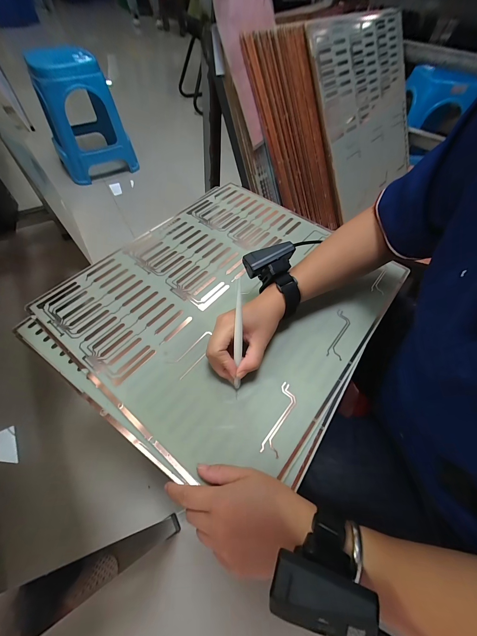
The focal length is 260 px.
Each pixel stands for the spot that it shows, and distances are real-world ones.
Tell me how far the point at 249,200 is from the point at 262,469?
20.53 inches

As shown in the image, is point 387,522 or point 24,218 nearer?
point 387,522

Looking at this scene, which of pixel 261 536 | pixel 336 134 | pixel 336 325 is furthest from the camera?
pixel 336 134

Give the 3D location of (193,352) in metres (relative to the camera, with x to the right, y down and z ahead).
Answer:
(-0.063, 0.048, 0.364)

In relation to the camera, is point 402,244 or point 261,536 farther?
point 402,244

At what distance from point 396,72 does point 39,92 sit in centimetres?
135.8

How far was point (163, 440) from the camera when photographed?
11.83 inches

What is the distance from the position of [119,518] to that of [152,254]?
0.61 meters

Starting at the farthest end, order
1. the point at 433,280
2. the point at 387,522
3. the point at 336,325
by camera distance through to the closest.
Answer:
the point at 336,325, the point at 387,522, the point at 433,280

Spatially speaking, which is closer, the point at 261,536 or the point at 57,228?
the point at 261,536

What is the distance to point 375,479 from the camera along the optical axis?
0.32 meters

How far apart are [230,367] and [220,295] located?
0.486ft

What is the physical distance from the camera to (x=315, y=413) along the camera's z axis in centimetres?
32.4

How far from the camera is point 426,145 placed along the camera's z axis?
0.98 metres

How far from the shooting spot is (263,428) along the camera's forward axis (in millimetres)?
313

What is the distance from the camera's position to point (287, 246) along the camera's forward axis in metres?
0.36

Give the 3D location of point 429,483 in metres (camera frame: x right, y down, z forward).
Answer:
(0.229, 0.198, 0.311)

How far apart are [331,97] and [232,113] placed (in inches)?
9.12

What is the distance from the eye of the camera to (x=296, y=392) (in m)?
0.34

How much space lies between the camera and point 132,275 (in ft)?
1.44

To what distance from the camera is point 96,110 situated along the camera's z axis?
1.32m

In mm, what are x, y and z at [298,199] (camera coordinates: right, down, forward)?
(178, -354, 775)

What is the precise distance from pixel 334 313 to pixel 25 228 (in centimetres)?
120.1
